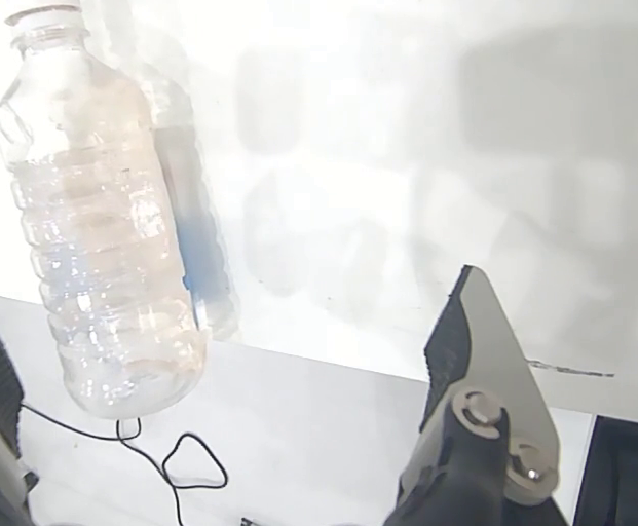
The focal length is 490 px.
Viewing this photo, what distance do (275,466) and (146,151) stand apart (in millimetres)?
1055

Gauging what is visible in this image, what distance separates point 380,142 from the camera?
0.193 m

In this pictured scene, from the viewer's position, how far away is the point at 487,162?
187 millimetres

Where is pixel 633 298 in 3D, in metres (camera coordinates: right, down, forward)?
(0.107, 0.012, 0.191)

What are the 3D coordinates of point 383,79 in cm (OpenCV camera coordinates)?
(2.3, -6.7, 18.5)

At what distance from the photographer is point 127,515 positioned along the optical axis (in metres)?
1.328

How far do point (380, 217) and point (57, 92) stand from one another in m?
0.135

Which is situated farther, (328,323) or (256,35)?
(328,323)

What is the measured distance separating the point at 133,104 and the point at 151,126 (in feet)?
0.051

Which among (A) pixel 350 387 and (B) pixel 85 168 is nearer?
(B) pixel 85 168

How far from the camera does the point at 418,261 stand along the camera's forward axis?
0.676 ft

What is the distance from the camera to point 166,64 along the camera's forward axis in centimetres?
20.3

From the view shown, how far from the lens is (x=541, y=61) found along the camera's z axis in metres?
0.172

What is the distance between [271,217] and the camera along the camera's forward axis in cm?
21.6

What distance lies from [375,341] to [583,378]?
76 mm

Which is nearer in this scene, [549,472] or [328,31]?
[549,472]

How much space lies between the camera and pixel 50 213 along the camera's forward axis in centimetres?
17.5
